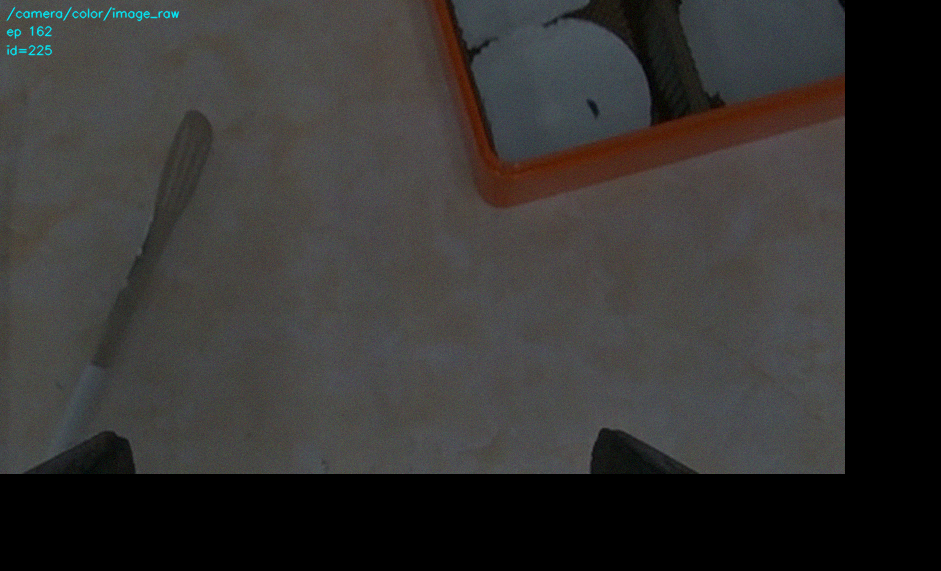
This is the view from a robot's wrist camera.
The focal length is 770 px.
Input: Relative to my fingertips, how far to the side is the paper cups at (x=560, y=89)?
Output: Approximately 10.2 centimetres right.
